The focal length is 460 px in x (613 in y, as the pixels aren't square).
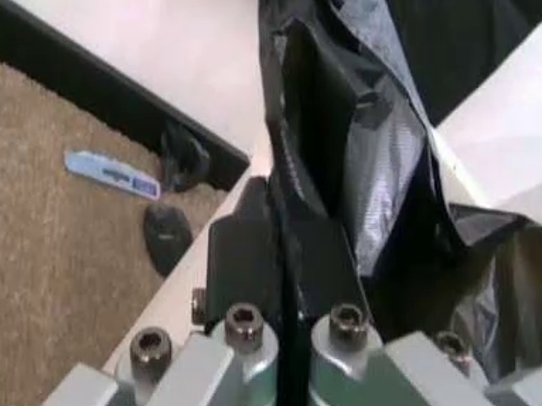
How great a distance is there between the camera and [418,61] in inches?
18.24

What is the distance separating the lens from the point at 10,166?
387 millimetres

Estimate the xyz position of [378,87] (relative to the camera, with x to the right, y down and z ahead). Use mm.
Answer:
(43, -35, 188)

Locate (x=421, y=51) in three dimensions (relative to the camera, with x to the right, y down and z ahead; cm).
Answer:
(14.4, -11.0, 45.8)

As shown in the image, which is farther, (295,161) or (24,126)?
(24,126)

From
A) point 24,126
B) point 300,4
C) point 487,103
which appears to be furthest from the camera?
point 487,103

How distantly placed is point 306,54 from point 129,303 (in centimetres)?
30.9

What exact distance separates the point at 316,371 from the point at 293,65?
0.09 metres

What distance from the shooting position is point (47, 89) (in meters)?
0.45

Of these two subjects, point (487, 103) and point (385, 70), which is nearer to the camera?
point (385, 70)

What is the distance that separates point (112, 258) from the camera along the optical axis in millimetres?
426

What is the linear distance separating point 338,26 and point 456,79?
31.5 centimetres

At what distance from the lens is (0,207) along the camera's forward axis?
14.36 inches

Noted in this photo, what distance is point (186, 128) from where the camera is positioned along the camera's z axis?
51.4 cm

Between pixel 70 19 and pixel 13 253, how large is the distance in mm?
174

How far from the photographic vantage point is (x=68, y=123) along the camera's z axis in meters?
0.45

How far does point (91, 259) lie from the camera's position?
0.41 m

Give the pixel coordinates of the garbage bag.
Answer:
[343,130]
